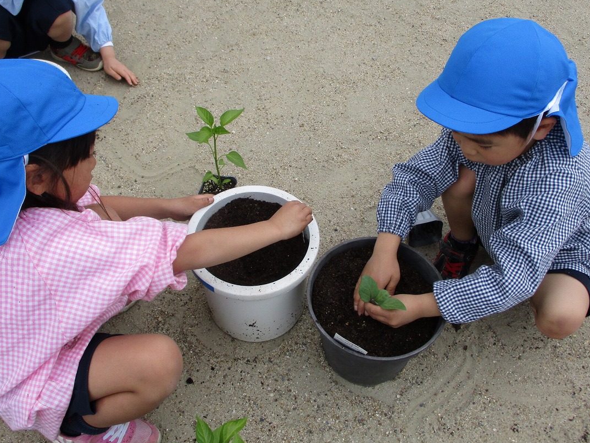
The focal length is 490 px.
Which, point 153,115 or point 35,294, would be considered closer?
point 35,294

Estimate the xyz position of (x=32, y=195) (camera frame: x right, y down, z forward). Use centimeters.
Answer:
(-56, -6, 105)

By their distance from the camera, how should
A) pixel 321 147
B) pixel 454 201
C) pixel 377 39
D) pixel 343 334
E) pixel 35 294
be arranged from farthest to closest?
pixel 377 39, pixel 321 147, pixel 454 201, pixel 343 334, pixel 35 294

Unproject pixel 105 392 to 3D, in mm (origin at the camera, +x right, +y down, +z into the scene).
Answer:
(-460, 415, 1196)

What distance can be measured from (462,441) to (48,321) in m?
1.17

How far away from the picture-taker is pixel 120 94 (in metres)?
2.29

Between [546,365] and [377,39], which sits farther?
[377,39]

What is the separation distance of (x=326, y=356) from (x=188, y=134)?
0.81 meters

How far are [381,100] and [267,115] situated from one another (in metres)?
0.55

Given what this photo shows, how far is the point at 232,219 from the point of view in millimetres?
1490

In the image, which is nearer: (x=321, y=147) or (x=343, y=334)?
(x=343, y=334)

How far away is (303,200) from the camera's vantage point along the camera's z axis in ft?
6.40

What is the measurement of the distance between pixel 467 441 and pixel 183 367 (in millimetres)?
891

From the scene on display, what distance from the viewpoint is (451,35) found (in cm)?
253

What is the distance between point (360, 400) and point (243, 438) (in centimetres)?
37

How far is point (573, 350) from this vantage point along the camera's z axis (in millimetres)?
1604

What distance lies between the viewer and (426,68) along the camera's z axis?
2.40 m

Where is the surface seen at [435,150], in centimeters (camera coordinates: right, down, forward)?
(44, -22, 151)

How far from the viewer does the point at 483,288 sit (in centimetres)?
128

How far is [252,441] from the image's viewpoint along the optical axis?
1436 mm

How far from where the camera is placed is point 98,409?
1218mm

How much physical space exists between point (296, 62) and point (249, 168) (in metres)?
0.72

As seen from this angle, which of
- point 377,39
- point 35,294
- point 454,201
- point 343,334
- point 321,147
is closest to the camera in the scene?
point 35,294
